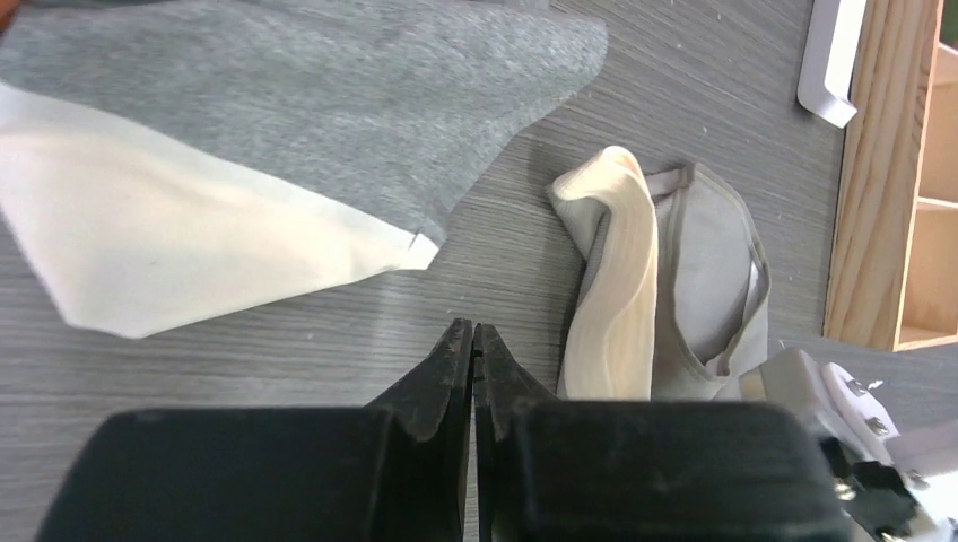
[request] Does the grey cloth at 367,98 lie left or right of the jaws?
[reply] left
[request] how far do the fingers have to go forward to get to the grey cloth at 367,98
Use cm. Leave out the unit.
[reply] 9.0
